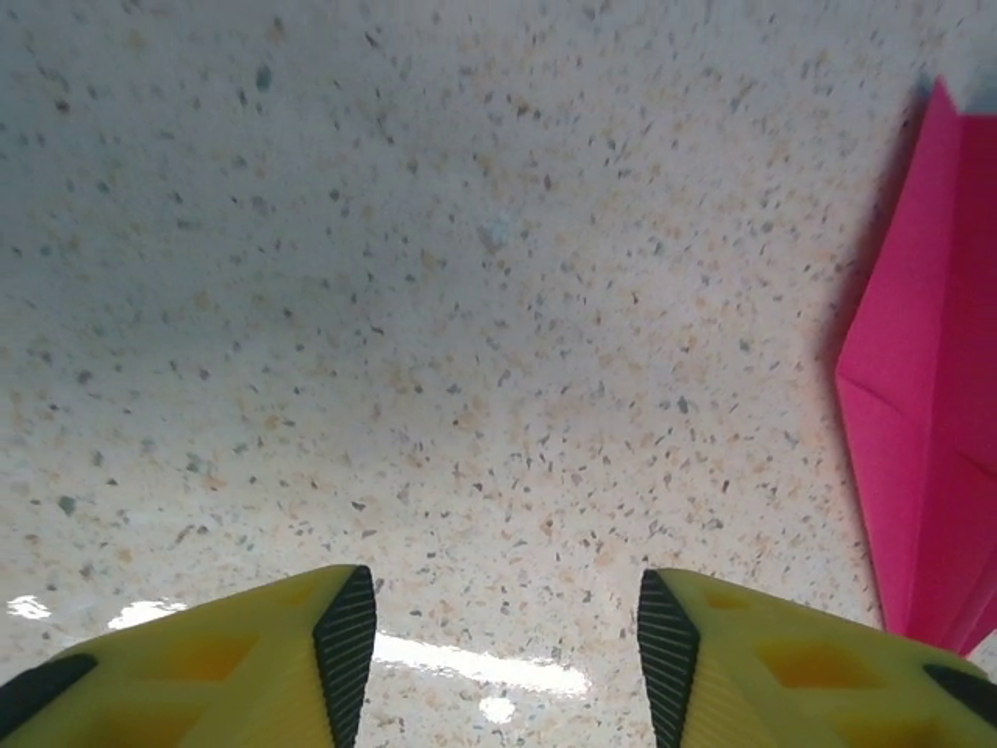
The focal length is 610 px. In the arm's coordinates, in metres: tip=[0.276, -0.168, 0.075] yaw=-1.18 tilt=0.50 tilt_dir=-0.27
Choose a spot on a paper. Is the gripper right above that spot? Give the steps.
Paper: at (915, 377)
Going straight down, the gripper lands at: (427, 485)
Offset right in the picture ≈ 0.160 m
Offset up in the picture ≈ 0.024 m
Picture right, in the arm's axes = (cos(yaw), sin(yaw)) = (cos(-1.18), sin(-1.18)) = (0.381, -0.925)
Picture up, in the arm's axes = (-sin(yaw), cos(yaw)) = (0.925, 0.381)
Move = offset right × picture right + offset up × picture up = 0.160 × (0.381, -0.925) + 0.024 × (0.925, 0.381) = (0.083, -0.139) m
New position = tip + move = (0.276, -0.168) + (0.083, -0.139) = (0.359, -0.307) m
Distance to move = √(0.083² + (-0.139)²) = 0.162 m
Lined up (within 0.02 m)? 0.162 ≥ 0.02, so no
